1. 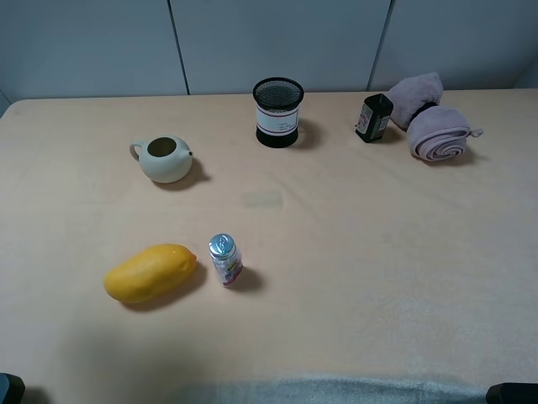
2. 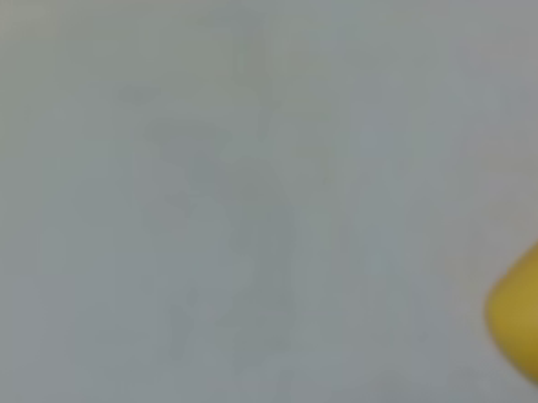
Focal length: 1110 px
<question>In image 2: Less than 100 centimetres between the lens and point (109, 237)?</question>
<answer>yes</answer>
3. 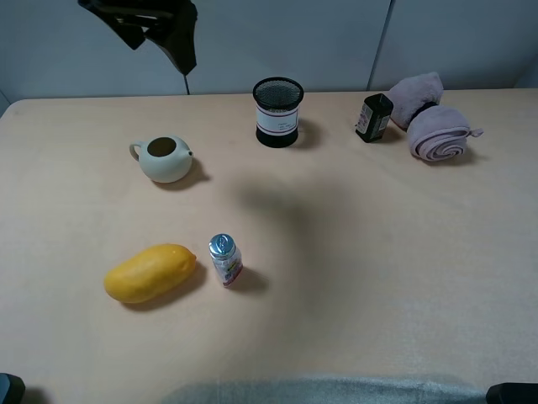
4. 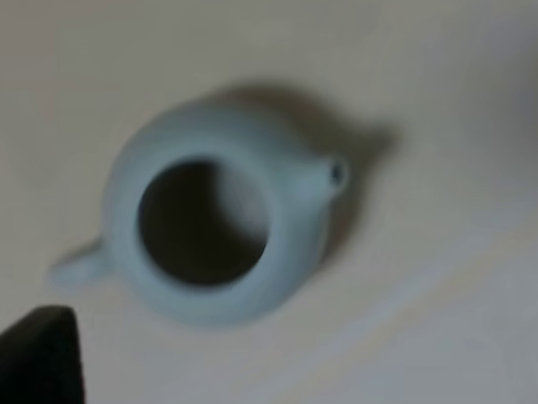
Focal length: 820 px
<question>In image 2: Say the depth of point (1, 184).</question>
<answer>39.1 centimetres</answer>
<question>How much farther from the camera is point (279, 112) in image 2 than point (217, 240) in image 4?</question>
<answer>5.4 centimetres</answer>
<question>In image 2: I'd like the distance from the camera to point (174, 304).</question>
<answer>38.8 centimetres</answer>
